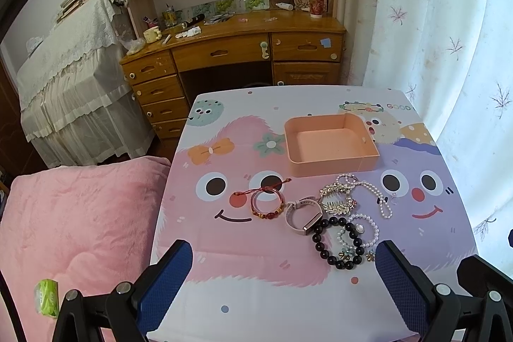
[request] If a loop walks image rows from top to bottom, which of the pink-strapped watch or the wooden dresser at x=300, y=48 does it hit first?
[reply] the wooden dresser
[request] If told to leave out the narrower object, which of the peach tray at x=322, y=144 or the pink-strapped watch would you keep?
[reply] the peach tray
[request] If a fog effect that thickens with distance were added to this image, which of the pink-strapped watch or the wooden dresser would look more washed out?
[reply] the wooden dresser
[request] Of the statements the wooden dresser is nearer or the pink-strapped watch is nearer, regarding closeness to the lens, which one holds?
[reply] the pink-strapped watch is nearer
